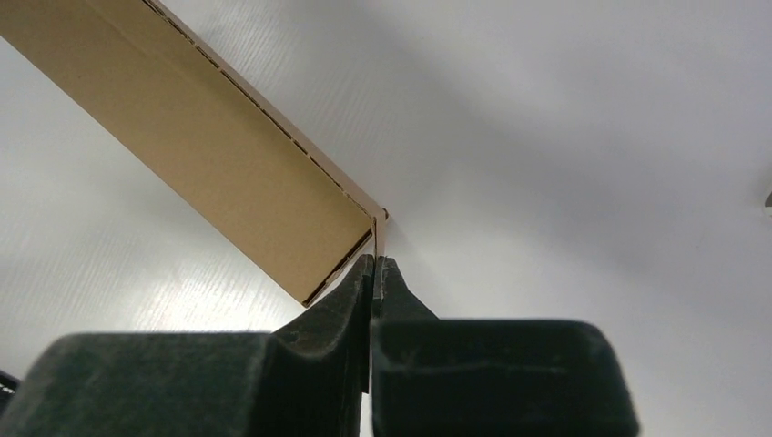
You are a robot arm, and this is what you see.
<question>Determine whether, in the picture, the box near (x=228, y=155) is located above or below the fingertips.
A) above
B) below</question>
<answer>A</answer>
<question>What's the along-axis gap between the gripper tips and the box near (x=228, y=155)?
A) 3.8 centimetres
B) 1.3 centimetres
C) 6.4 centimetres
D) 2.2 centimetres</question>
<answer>C</answer>
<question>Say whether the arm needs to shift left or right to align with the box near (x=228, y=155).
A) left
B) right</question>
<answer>A</answer>
